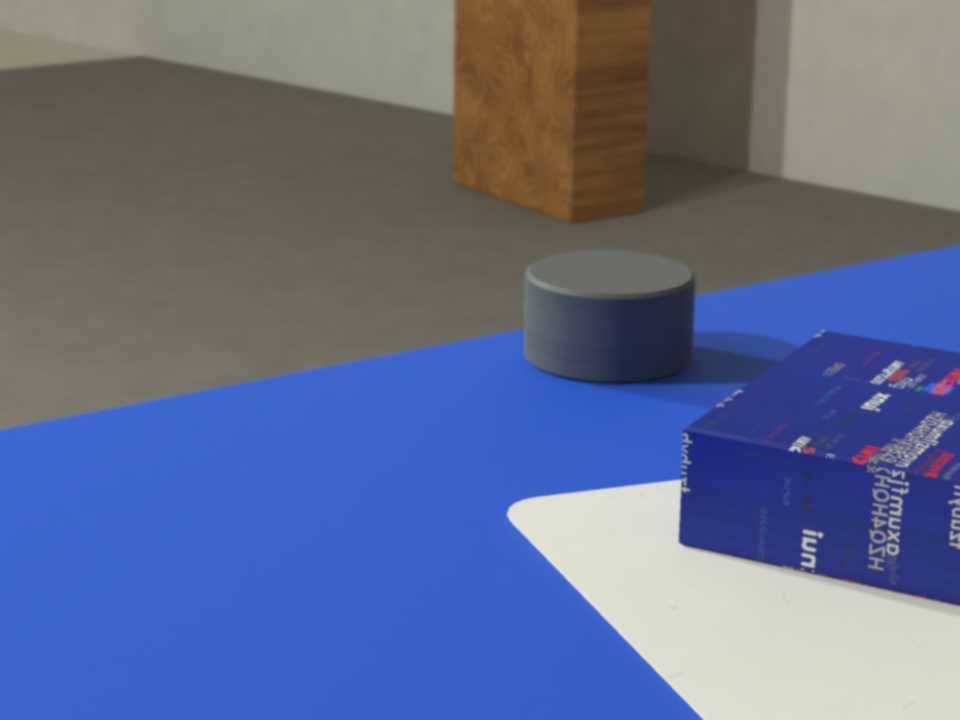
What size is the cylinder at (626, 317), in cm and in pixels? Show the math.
Physical size ≈ 4.5 cm
Opposite edges: (524, 315), (693, 319)
Size in pixels = √((693 − 524)² + (319 − 315)²) = 169 px
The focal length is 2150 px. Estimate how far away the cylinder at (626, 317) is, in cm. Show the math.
Depth = focal length × physical size / size in pixels = 2150 × 4.5 / 169 = 57.2 cm
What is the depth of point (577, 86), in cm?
359.3
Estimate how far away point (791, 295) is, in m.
0.65
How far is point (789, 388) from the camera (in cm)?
48.0
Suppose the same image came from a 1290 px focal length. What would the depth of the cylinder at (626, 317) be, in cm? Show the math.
Depth = focal length × physical size / size in pixels = 1290 × 4.5 / 169 = 34.3 cm
